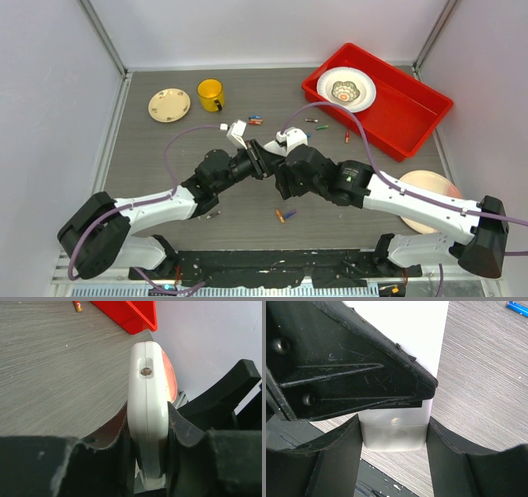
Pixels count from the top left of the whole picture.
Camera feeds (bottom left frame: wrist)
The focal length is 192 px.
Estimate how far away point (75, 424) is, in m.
0.307
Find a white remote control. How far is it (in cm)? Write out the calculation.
Pixel: (148, 384)
Edge pixels: (127, 416), (168, 414)
Apparent span = √((168 − 127)² + (416 − 414)²) = 41 px
Real span ≈ 1.6 cm
Distance = focal length × real span ÷ apparent span = 192 × 1.6 ÷ 41 = 7.5 cm
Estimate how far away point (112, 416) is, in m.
0.383
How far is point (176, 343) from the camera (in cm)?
71.0
